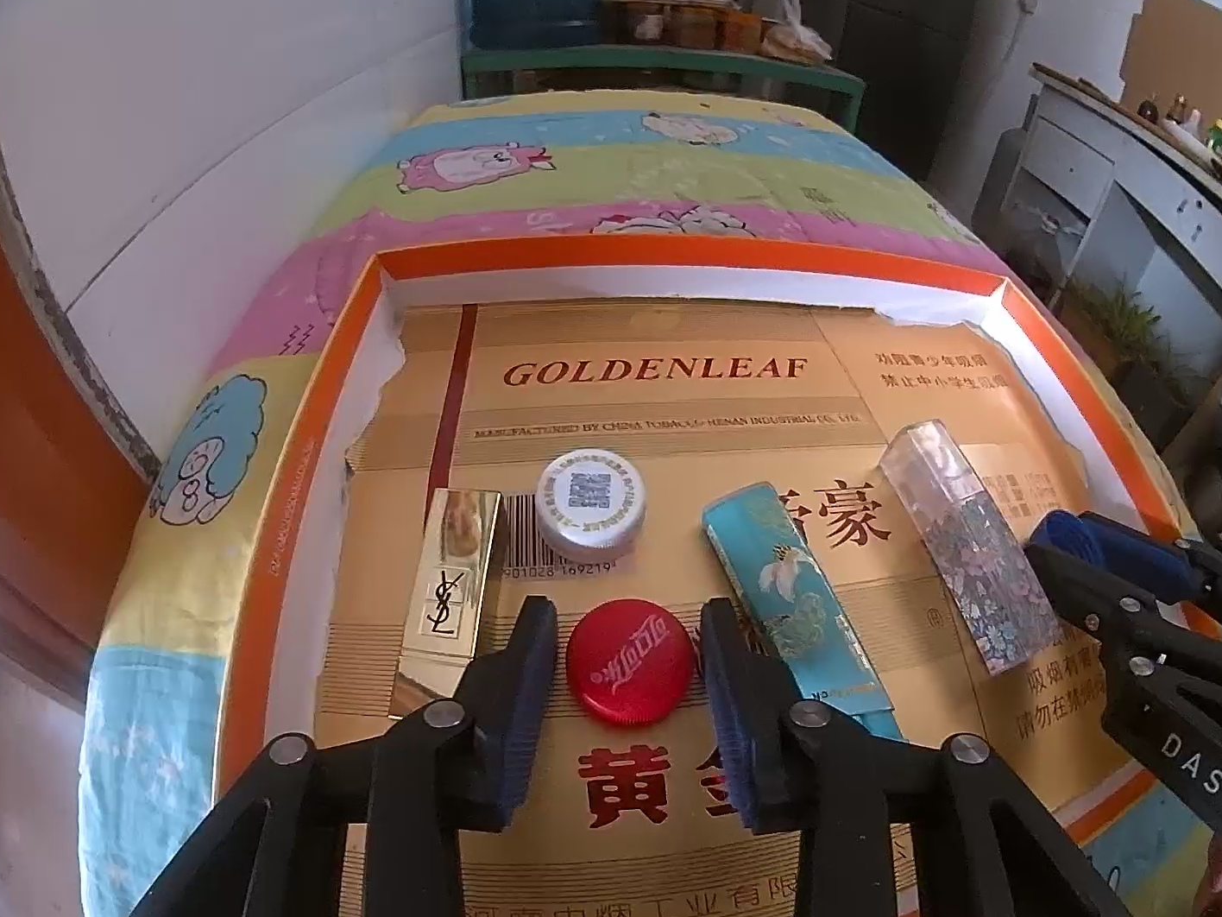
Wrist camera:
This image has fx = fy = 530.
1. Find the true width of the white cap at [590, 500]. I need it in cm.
2.8 centimeters wide.
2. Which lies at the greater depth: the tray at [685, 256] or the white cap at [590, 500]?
That's the tray.
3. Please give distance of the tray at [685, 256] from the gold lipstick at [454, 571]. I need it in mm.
151 millimeters or so.
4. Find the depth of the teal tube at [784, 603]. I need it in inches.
It's 4.8 inches away.
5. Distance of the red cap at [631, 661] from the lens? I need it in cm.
11.2 centimeters, roughly.
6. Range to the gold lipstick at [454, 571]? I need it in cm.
It's 11.7 centimeters away.
